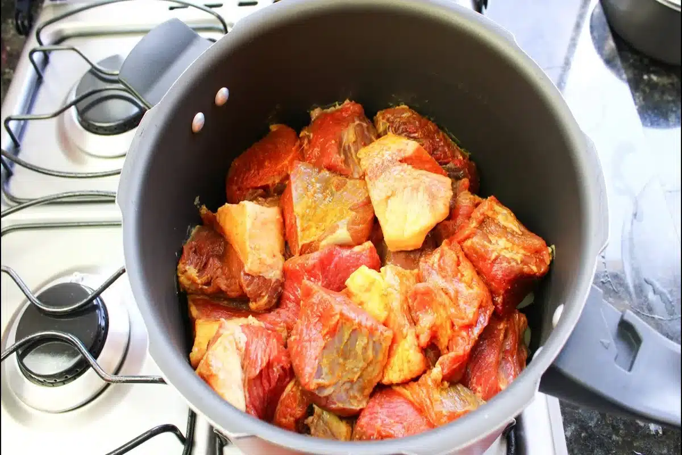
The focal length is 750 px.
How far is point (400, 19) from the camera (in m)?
0.434
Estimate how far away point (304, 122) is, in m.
0.505
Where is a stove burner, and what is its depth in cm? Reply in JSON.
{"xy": [58, 358], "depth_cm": 43.5}
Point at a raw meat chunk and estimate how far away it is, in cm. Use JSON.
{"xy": [449, 306], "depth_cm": 41.7}
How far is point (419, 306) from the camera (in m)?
0.422
